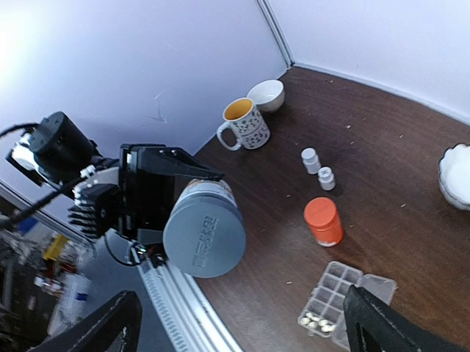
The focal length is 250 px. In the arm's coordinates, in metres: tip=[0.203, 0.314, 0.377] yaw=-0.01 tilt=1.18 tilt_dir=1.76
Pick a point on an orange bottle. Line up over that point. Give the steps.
Orange bottle: at (320, 213)
Where the gripper would land: (339, 333)
Offset right in the image: about 0.013 m, after correcting for the viewing angle (in raw pixels, the point is left of the landing spot)
Offset up in the image: about 0.181 m
Image right, in the arm's axes = (cos(yaw), sin(yaw)) = (cos(-0.01), sin(-0.01)) = (1.000, -0.010)
Image up, in the arm's axes = (-sin(yaw), cos(yaw)) = (0.010, 1.000)
Move = offset right * image right + offset up * image up = 0.013 * (1.000, -0.010) + 0.181 * (0.010, 1.000) = (0.015, 0.181) m
New position = tip + move = (0.203, 0.314) + (0.015, 0.181) = (0.218, 0.495) m
Distance to move = sqrt(0.015^2 + 0.181^2) = 0.182 m
Lined up to begin with (within 0.02 m)? 0.182 >= 0.02, so no
